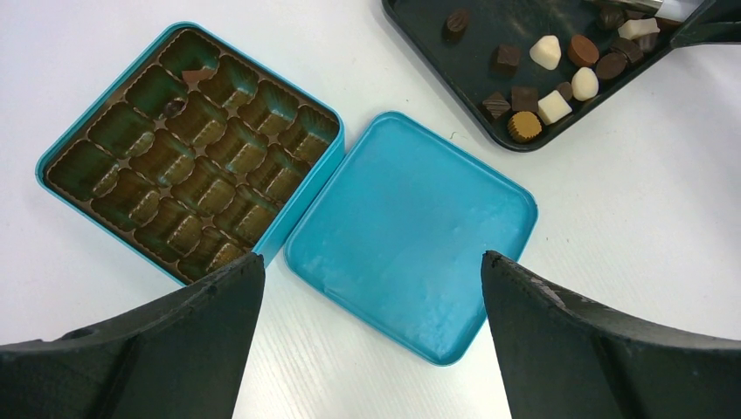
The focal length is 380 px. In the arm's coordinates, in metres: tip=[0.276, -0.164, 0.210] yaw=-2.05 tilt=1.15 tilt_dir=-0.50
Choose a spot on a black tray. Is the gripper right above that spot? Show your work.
Black tray: pixel (513, 22)
Where the gripper would land: (363, 288)
Gap right in the picture ≈ 0.167 m
Gap up in the picture ≈ 0.290 m
Picture right, in the arm's axes = (cos(yaw), sin(yaw)) = (cos(-2.05), sin(-2.05)) = (-0.461, -0.887)
Picture up, in the arm's axes = (-sin(yaw), cos(yaw)) = (0.887, -0.461)
Move = gap right × picture right + gap up × picture up = 0.167 × (-0.461, -0.887) + 0.290 × (0.887, -0.461) = (0.180, -0.282) m
Target = tip + move = (0.276, -0.164) + (0.180, -0.282) = (0.456, -0.446) m
Distance to move = √(0.180² + (-0.282)²) = 0.335 m
Lined up (within 0.02 m)? 0.335 ≥ 0.02, so no
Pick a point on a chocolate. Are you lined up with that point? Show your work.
Chocolate: pixel (611, 65)
Where the gripper would land: (363, 288)
Gap right in the picture ≈ 0.261 m
Gap up in the picture ≈ 0.227 m
Picture right, in the arm's axes = (cos(yaw), sin(yaw)) = (cos(-2.05), sin(-2.05)) = (-0.461, -0.887)
Picture up, in the arm's axes = (-sin(yaw), cos(yaw)) = (0.887, -0.461)
Move = gap right × picture right + gap up × picture up = 0.261 × (-0.461, -0.887) + 0.227 × (0.887, -0.461) = (0.081, -0.336) m
Target = tip + move = (0.276, -0.164) + (0.081, -0.336) = (0.357, -0.500) m
Distance to move = √(0.081² + (-0.336)²) = 0.346 m
Lined up (within 0.02 m)? 0.346 ≥ 0.02, so no
